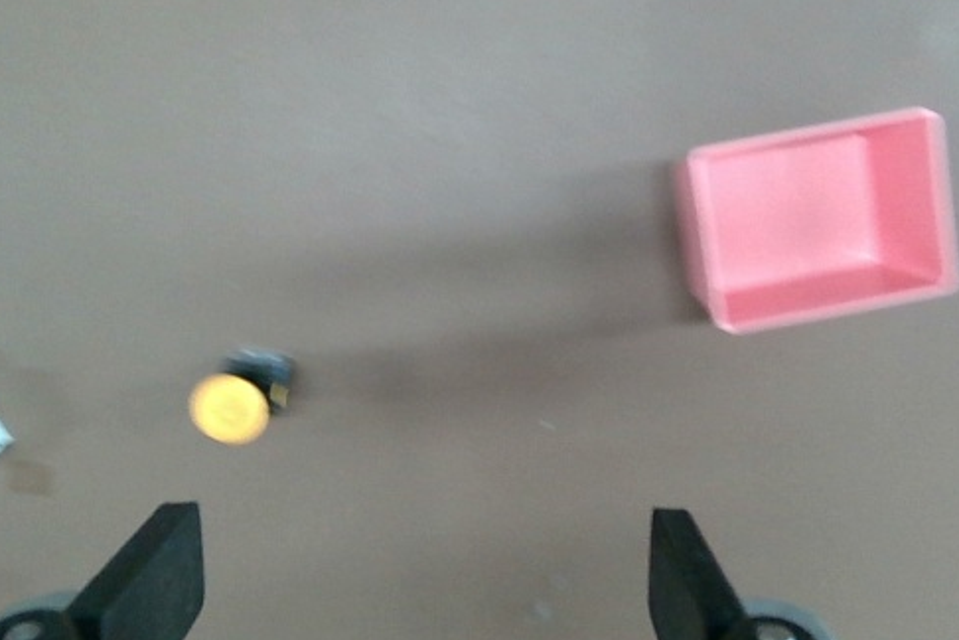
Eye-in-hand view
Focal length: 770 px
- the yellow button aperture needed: 1.7 inches
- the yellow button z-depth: 17.3 inches
